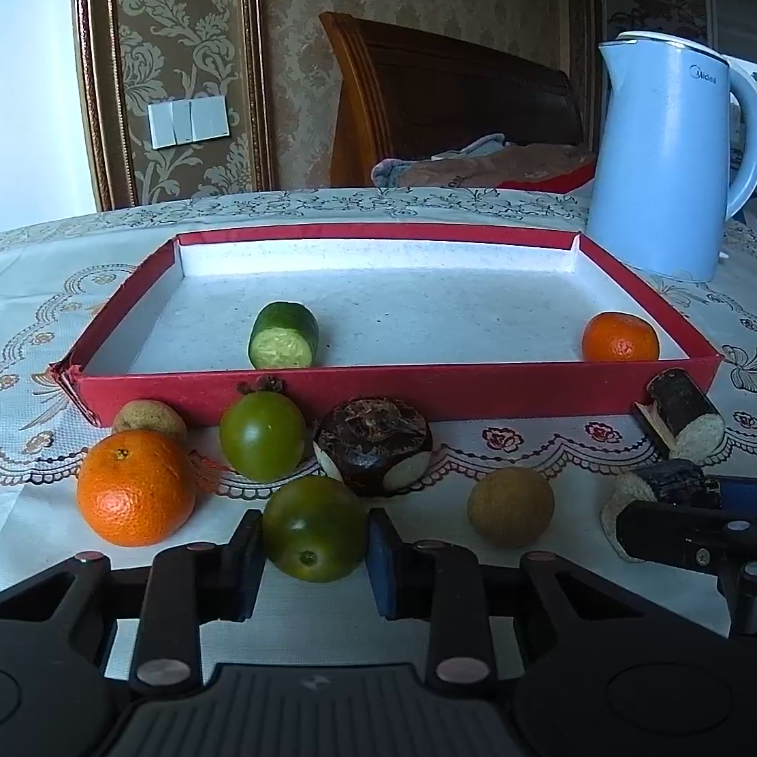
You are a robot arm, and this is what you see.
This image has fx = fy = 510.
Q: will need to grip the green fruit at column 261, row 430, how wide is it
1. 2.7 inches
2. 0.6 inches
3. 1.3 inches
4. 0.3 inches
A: 3
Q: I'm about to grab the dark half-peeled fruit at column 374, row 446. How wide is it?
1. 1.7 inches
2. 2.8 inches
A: 1
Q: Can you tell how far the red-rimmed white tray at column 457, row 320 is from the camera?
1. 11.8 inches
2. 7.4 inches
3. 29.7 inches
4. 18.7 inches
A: 1
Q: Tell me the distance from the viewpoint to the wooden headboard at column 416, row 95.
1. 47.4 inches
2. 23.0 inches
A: 1
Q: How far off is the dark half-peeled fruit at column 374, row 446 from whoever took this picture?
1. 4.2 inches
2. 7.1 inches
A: 2
